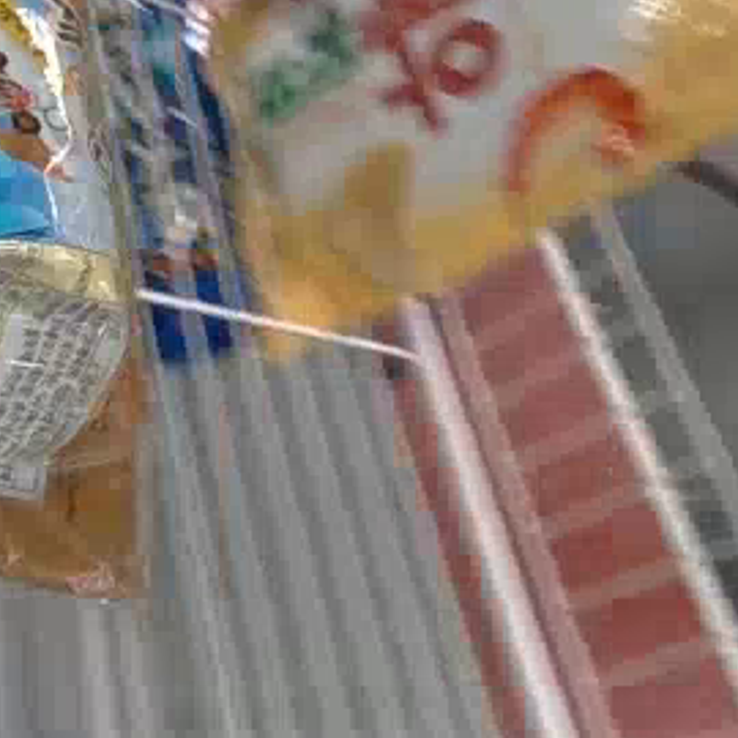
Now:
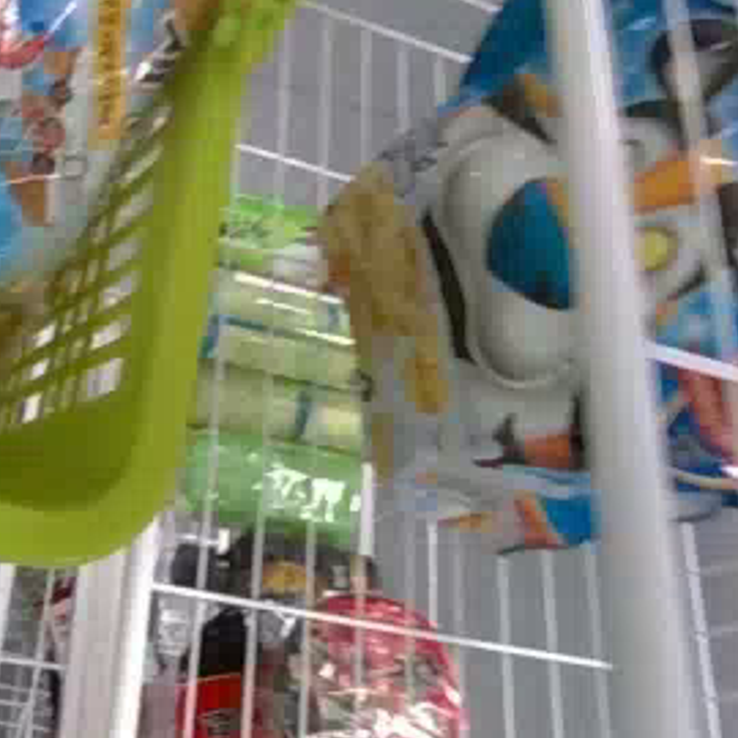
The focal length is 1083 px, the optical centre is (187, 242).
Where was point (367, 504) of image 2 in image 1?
out of view
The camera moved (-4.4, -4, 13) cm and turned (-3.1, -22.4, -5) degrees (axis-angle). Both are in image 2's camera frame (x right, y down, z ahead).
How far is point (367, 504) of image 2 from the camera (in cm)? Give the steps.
In image 1: out of view, so can't triangulate
Depth ~ 74.0 cm
